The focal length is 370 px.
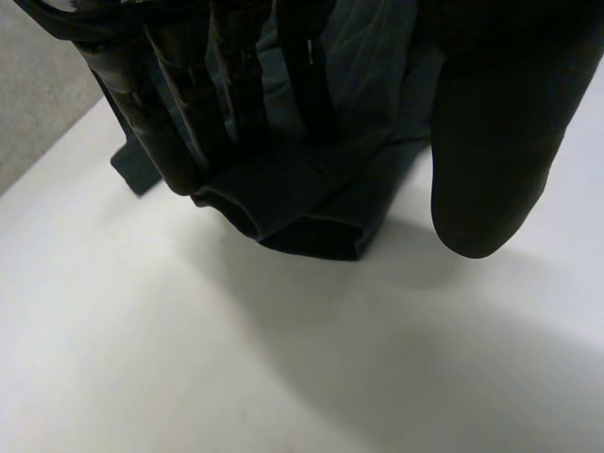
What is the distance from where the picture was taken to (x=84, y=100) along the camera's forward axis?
0.56 m

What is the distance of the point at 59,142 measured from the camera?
0.54 metres

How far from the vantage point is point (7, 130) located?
1.669 ft

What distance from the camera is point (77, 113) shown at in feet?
1.82

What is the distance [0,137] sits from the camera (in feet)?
1.66

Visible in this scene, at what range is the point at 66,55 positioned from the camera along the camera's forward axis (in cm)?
52.6

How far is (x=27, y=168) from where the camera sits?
0.54 m

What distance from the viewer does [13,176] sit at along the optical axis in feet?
1.73

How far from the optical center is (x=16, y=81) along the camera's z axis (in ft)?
1.64
